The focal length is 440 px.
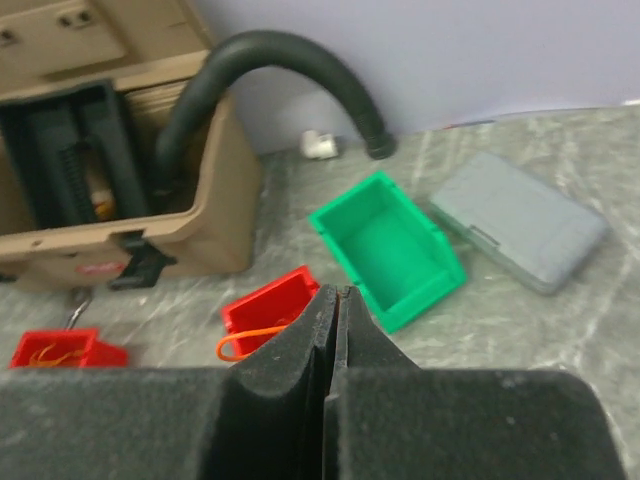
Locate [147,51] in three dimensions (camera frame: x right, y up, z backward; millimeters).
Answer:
(-246, 270, -638)

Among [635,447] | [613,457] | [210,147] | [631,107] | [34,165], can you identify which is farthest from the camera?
[34,165]

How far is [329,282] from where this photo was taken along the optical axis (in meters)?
0.611

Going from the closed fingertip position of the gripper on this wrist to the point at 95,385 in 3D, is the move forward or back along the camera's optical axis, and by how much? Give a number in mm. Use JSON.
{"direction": "back", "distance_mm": 115}

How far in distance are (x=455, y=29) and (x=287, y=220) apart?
36.2cm

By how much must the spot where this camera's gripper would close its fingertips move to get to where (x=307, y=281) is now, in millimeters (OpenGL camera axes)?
(-21, -32, -384)

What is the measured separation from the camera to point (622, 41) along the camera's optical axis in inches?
21.18

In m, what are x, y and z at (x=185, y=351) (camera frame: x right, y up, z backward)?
(-0.186, -0.156, -0.623)

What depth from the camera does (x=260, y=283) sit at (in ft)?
2.113

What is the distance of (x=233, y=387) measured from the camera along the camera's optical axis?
37 millimetres

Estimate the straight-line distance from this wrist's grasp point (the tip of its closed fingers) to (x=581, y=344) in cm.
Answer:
44.9

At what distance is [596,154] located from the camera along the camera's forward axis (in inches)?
23.15

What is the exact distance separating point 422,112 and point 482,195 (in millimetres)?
200

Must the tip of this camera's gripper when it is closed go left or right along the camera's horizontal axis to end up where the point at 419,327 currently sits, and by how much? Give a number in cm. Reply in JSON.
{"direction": "right", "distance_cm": 12.0}

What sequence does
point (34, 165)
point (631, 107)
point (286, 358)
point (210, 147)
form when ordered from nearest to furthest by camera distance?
point (286, 358) → point (210, 147) → point (631, 107) → point (34, 165)

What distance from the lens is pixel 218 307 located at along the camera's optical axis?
25.40 inches

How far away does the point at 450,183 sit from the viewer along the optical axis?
57.8cm

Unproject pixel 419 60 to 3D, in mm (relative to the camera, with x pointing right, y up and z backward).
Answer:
(141, 253, -600)

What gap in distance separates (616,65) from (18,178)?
0.887m

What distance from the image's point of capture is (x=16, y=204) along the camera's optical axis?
0.764 metres

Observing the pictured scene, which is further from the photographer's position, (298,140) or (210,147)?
(298,140)

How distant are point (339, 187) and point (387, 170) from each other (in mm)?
81

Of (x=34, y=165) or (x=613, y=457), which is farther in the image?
(x=34, y=165)

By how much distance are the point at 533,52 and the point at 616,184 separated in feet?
0.701

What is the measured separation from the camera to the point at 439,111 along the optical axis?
676 mm

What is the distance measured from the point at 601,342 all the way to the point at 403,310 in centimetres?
22.8

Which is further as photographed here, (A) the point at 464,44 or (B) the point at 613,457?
(A) the point at 464,44
